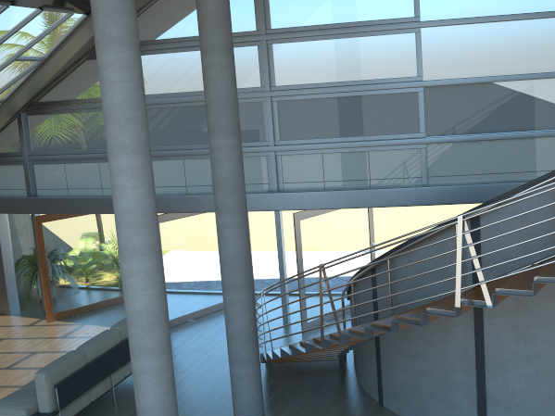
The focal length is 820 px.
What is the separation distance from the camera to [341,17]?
42.2ft

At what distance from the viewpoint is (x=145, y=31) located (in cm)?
1396

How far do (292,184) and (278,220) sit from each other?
0.63 metres

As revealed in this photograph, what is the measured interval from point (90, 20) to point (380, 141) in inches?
189

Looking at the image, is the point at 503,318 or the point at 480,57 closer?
the point at 503,318

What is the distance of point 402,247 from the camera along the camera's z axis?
8986 millimetres

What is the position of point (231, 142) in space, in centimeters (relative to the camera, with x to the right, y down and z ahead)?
(-53, -75, 949)

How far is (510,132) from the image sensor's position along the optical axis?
12.5 m

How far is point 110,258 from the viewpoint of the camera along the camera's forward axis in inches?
633

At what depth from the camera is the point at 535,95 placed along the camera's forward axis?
40.8ft

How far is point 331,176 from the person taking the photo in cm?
1331

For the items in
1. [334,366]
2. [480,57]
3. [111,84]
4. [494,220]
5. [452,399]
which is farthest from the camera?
[480,57]

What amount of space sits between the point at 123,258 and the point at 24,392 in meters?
4.05

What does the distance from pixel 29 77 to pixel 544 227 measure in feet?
30.2

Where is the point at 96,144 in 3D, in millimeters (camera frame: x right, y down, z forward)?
(-3176, -1107, 14746)

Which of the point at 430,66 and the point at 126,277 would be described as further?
the point at 430,66

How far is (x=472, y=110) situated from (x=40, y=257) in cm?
805

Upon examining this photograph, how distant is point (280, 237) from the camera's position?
44.9ft

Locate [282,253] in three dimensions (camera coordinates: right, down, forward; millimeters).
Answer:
(81, 758, 13706)

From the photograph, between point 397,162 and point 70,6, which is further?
point 397,162

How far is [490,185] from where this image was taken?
40.9ft

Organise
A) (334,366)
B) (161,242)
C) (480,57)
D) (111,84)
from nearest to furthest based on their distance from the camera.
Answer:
(111,84) < (334,366) < (480,57) < (161,242)

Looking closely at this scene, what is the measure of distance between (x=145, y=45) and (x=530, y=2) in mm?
6239
